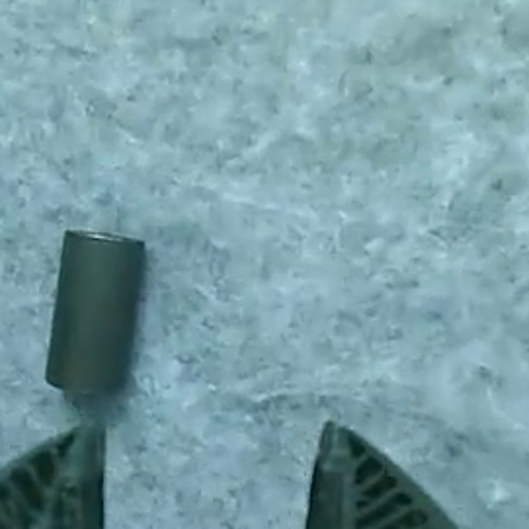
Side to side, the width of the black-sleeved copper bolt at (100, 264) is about 0.017 meters.
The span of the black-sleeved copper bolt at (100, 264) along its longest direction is 0.035 meters.
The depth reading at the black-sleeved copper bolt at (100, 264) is 0.185 meters.
